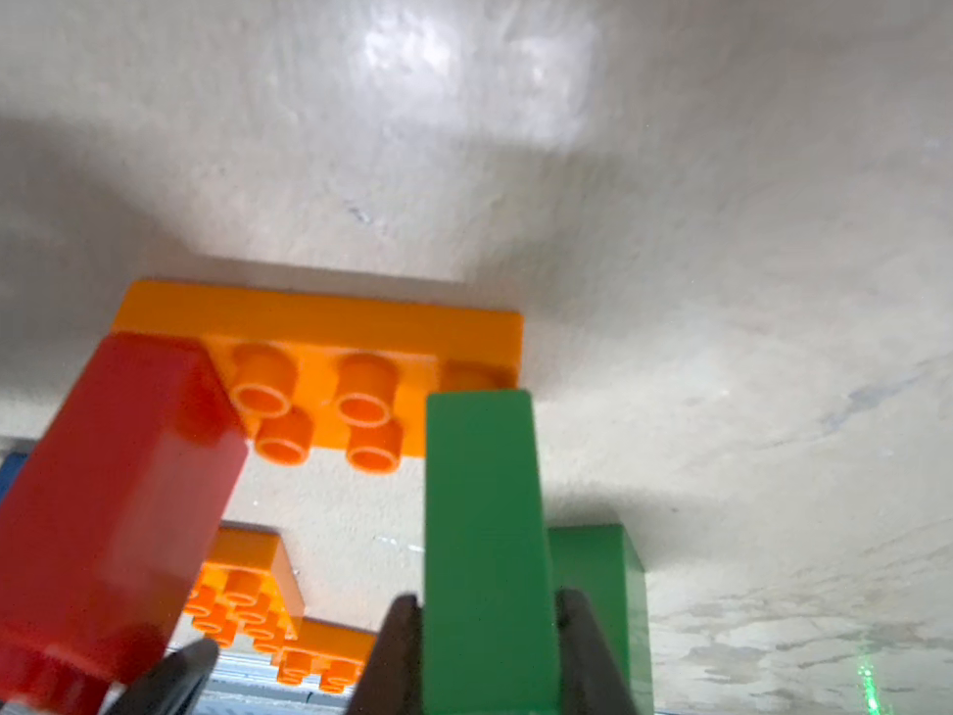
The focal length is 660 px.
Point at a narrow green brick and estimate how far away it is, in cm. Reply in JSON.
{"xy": [493, 666], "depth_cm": 7.2}
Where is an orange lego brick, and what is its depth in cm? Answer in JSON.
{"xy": [330, 368], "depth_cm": 10.4}
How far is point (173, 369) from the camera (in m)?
0.099
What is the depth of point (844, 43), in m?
0.070
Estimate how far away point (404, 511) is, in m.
0.166
